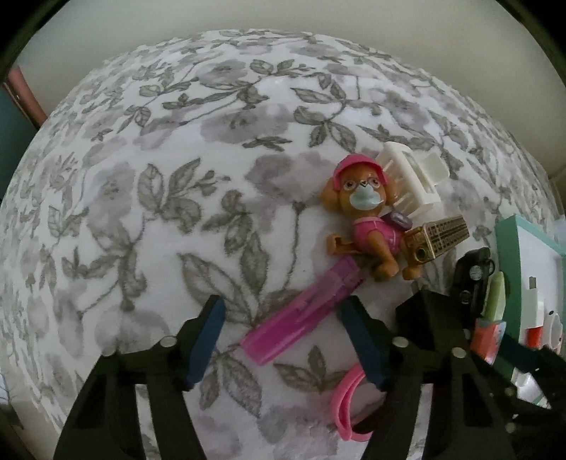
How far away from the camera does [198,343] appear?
0.076m

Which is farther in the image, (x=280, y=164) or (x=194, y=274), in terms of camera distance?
(x=280, y=164)

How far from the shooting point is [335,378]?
0.364ft

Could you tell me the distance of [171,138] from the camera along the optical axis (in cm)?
15.4

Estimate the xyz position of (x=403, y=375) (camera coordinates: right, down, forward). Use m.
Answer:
(0.040, 0.044, 0.054)

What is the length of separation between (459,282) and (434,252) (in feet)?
0.151

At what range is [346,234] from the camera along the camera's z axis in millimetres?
137

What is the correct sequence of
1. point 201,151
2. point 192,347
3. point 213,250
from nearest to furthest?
1. point 192,347
2. point 213,250
3. point 201,151

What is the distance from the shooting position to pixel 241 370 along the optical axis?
0.365 feet

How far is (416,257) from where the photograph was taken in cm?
10.7

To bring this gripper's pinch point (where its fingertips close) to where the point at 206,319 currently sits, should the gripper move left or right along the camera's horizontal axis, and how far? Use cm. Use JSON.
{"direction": "left", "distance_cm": 3.4}

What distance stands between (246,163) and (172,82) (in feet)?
0.612

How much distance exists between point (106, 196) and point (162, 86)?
0.533 feet

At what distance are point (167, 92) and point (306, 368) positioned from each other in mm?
300

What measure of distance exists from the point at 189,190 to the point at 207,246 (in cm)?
4.5

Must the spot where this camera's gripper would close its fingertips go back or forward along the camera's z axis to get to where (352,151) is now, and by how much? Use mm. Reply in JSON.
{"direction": "forward", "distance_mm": 26}

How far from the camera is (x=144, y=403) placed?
0.319 feet

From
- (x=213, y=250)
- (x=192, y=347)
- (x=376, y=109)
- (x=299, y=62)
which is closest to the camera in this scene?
(x=192, y=347)

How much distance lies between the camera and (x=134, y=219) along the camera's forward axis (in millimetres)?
135

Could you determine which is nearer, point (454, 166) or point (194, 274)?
point (194, 274)

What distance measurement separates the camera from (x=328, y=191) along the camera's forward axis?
13.0cm

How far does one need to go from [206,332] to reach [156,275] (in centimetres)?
6.5

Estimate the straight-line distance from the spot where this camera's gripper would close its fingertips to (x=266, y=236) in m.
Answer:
0.040

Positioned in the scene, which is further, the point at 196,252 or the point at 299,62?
the point at 299,62

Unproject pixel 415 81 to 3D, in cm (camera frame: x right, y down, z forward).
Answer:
(19.8, -24.0, 20.8)

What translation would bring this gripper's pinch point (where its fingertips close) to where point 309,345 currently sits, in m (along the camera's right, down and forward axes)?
(0.016, 0.025, -0.014)

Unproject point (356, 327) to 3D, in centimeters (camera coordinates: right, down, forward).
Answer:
(3.5, 3.9, 9.2)
